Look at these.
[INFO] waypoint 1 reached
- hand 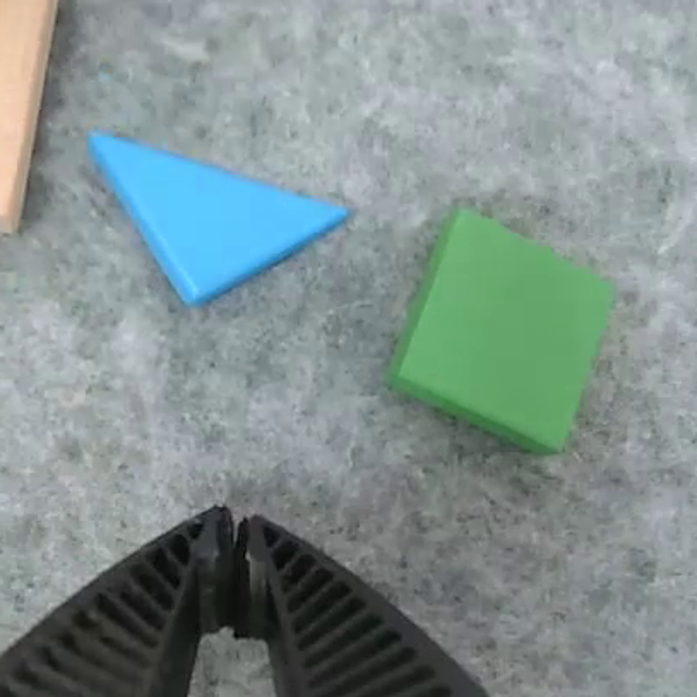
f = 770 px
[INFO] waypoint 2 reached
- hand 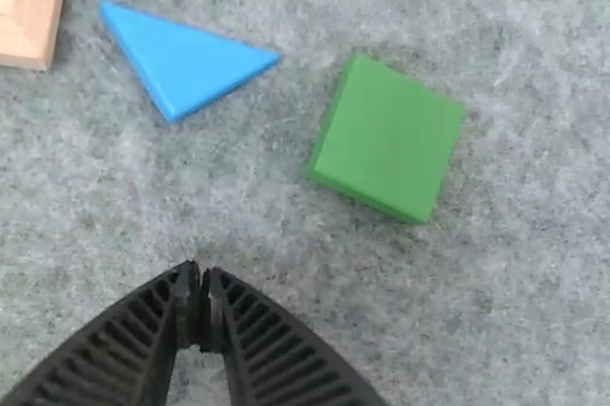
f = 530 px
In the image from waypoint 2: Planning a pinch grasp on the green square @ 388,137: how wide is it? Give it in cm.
3.6 centimeters.
